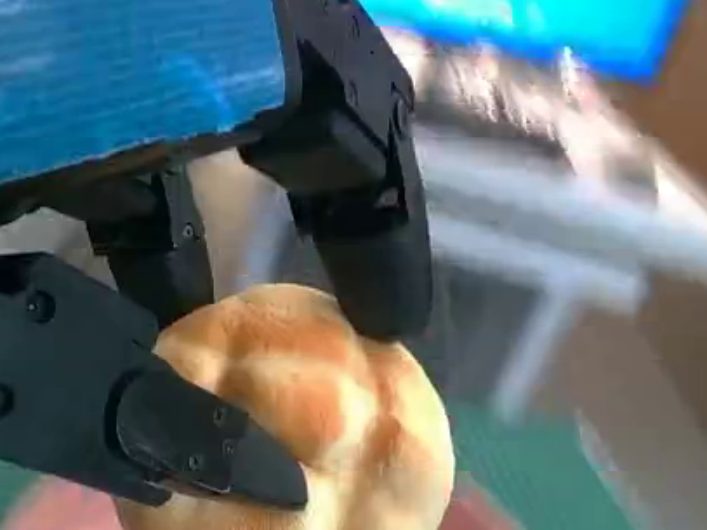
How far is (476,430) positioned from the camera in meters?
0.506

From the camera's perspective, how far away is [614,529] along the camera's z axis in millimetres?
452

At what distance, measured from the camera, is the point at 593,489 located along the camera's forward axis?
1.589 feet

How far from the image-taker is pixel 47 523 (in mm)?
207

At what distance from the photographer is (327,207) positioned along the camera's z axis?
0.457 feet

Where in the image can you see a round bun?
[296,443]

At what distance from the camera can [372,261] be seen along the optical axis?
5.57 inches

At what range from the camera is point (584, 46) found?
0.907 metres

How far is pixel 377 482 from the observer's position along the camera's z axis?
12.8 centimetres
